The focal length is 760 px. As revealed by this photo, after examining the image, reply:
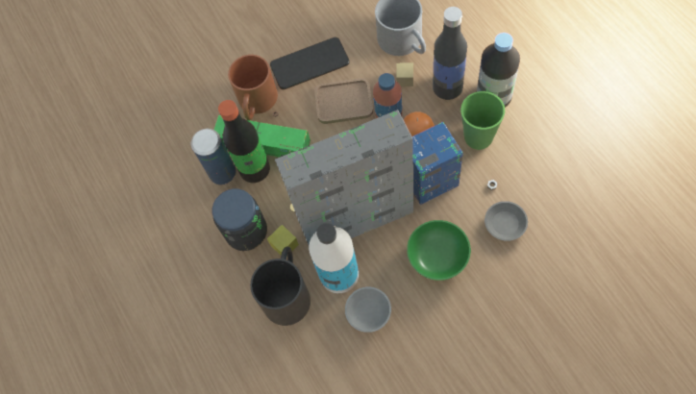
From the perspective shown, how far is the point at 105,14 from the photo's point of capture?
1.627m

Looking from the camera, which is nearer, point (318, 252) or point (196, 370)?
point (318, 252)

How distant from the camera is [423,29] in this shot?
5.065 feet

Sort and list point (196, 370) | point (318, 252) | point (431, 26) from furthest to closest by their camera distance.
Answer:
point (431, 26) → point (196, 370) → point (318, 252)

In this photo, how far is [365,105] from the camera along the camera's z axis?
148.0 centimetres

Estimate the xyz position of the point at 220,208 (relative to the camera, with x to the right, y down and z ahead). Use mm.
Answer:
(-218, 19, 1297)

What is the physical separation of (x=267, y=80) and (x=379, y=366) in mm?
564

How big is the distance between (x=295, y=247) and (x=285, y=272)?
0.242 ft

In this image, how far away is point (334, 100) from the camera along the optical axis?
149.0cm

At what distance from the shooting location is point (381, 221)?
4.459 ft

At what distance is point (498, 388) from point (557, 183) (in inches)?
15.37

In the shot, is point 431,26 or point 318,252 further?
point 431,26

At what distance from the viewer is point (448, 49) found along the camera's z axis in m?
1.332

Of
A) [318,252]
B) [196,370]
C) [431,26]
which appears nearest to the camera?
[318,252]

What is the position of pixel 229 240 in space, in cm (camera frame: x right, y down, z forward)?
(-21.0, 7.7, 133.9)

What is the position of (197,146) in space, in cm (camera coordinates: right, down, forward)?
(-26.3, -8.8, 132.3)

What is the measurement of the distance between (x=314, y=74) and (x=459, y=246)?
1.499 ft

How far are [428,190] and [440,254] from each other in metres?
0.115

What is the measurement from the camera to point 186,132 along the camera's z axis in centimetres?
149.3

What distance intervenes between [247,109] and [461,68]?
406 millimetres

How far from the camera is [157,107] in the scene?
4.992 feet

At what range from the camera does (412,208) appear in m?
1.363
